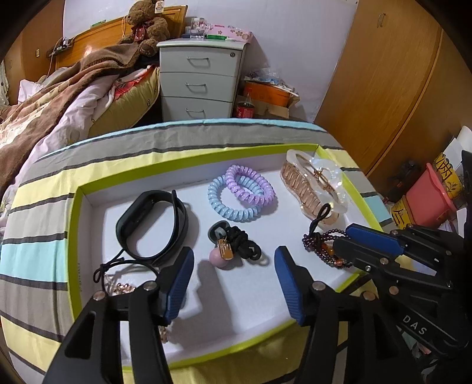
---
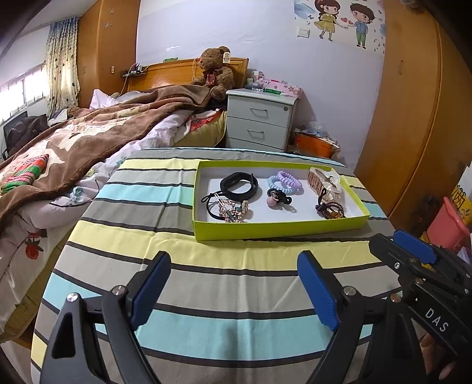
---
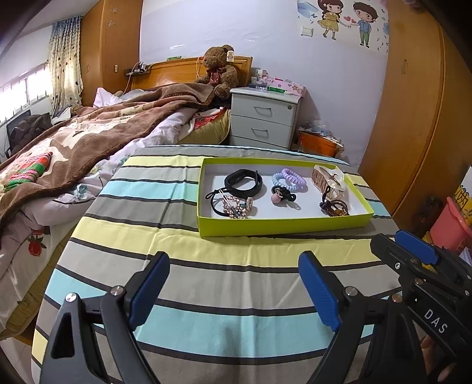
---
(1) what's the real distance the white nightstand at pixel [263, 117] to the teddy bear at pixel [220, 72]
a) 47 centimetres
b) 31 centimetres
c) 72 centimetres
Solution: a)
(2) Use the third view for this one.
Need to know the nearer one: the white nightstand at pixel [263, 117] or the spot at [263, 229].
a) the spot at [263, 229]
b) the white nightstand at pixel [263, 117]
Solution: a)
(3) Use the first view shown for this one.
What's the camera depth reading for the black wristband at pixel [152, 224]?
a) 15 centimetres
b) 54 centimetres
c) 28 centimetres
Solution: a)
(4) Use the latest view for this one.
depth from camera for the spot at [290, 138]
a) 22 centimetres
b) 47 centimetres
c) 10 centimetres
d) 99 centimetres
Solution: d)
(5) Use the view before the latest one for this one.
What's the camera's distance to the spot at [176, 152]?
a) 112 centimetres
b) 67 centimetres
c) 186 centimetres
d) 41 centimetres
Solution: d)
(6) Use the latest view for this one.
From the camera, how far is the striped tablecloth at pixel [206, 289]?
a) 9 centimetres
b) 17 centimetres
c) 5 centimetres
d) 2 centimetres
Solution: b)
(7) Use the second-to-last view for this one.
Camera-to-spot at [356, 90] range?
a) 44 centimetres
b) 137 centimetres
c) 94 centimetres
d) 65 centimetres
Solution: c)
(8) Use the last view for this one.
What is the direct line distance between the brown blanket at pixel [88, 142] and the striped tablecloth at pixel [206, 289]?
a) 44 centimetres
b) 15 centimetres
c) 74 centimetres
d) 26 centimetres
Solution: c)
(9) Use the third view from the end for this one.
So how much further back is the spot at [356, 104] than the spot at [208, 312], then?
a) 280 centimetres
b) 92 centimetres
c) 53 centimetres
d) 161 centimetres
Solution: c)
